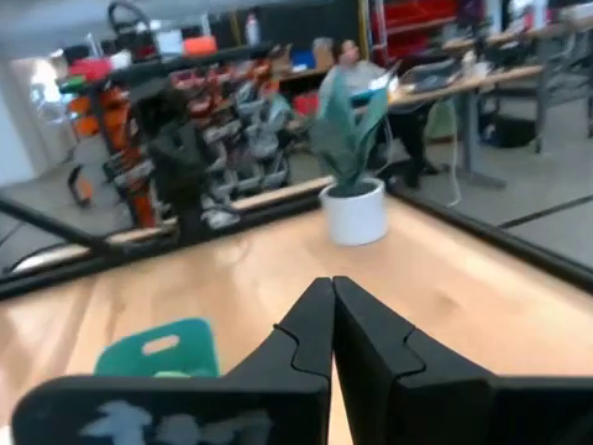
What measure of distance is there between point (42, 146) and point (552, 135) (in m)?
5.050

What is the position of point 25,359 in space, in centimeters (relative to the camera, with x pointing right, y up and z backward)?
(-33.0, -16.6, -47.9)

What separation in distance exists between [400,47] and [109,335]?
13.400 ft

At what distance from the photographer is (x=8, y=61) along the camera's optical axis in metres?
3.963

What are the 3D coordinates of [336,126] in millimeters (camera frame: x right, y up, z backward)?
(53, 127, -536)

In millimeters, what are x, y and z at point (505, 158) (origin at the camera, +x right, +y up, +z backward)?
(1684, 512, -3252)

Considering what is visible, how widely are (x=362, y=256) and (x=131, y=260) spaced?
39.6cm

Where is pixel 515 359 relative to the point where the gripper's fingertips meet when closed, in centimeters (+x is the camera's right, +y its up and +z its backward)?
(17.9, -9.8, -23.5)

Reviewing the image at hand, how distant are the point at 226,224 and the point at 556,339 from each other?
0.523 m

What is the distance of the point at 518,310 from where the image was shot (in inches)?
15.75

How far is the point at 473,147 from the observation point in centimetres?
305.8

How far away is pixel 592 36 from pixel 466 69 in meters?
1.927

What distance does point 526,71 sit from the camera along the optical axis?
8.448 feet

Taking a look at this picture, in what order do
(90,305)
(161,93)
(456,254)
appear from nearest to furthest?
(161,93) → (456,254) → (90,305)

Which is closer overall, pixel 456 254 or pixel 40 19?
pixel 456 254

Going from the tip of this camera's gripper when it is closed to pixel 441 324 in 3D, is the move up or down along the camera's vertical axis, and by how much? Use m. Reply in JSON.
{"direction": "down", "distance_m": 0.083}

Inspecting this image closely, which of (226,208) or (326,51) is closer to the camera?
(226,208)

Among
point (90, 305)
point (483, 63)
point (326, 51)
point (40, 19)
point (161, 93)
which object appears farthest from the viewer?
point (40, 19)

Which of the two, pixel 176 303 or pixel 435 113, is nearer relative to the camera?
pixel 176 303

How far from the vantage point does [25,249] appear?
3.018m

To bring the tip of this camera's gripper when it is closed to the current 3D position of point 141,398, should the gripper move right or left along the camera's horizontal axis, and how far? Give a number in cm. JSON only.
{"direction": "left", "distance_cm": 2.3}

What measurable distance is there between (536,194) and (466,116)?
2.677ft

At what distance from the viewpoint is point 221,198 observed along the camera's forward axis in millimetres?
764

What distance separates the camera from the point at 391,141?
9.867 ft

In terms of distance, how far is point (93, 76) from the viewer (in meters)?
2.174

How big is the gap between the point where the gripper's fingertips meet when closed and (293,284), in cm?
42.1

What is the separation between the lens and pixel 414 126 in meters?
2.923
